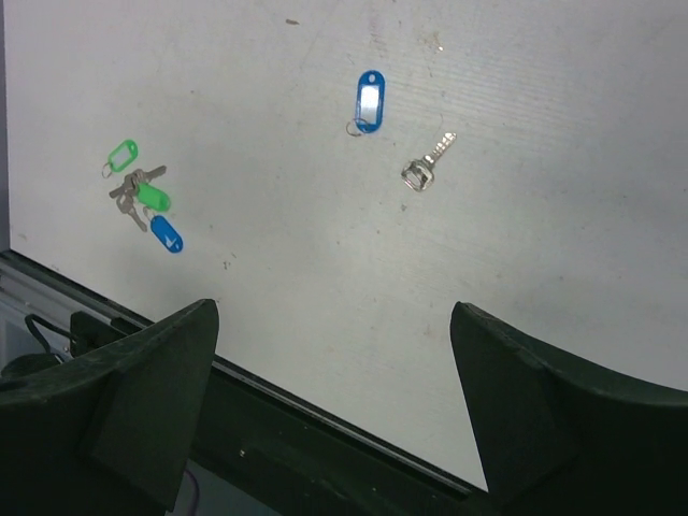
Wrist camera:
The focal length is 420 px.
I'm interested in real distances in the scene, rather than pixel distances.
Question: What's the distance between pixel (343, 141) and pixel (546, 377)? Roughly is fine. Spell it out.
Answer: thirty-one centimetres

Question: How much farther into the scene does pixel (283, 268) lie than pixel (548, 304)? Roughly is fine. Spell it out.
Answer: nine centimetres

Question: What distance separates pixel (294, 324) from the camera? Roughly is fine. Spell it out.
Answer: forty-two centimetres

